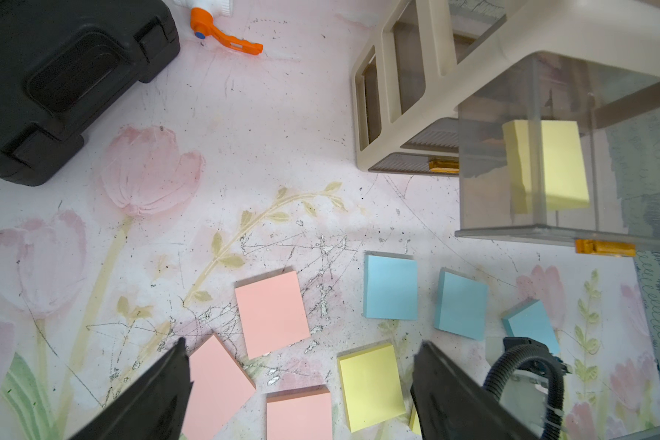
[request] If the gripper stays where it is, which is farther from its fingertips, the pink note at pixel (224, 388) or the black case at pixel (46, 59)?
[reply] black case
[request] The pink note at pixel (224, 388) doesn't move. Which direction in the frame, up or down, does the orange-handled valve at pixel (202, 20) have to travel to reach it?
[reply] down
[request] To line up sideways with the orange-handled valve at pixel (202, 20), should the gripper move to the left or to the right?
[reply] left
